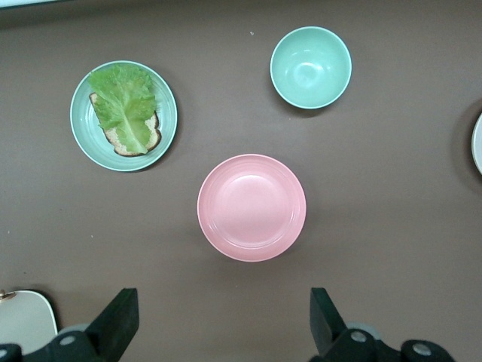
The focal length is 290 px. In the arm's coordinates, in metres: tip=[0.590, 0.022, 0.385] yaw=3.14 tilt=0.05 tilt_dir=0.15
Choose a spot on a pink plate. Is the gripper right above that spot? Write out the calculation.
Pink plate: pixel (251, 207)
Spot straight below the gripper: (248, 197)
Error right in the image ≈ 0.007 m
Error up in the image ≈ -0.020 m
Image right, in the arm's axes = (cos(yaw), sin(yaw)) = (cos(3.14), sin(3.14)) = (-1.000, 0.002)
Image up, in the arm's axes = (-sin(yaw), cos(yaw)) = (-0.002, -1.000)
Move = error right · image right + error up · image up = 0.007 · (-1.000, 0.002) + (-0.020) · (-0.002, -1.000) = (-0.007, 0.020) m
Target = tip + move = (0.590, 0.022) + (-0.007, 0.020) = (0.583, 0.042) m
Distance to move = √((-0.007)² + 0.020²) = 0.021 m
Lined up (within 0.02 m)? 0.021 ≥ 0.02, so no
